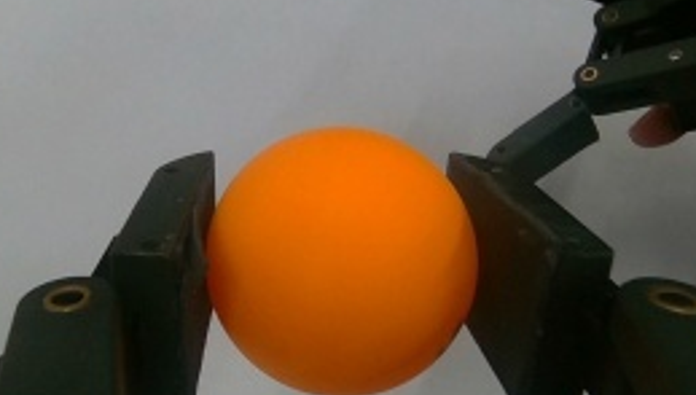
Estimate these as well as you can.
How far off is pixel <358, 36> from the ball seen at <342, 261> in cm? About 23.4 centimeters.
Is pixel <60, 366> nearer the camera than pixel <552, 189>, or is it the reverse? Pixel <60, 366>.
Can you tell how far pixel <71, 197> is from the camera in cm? About 21.2 centimeters.
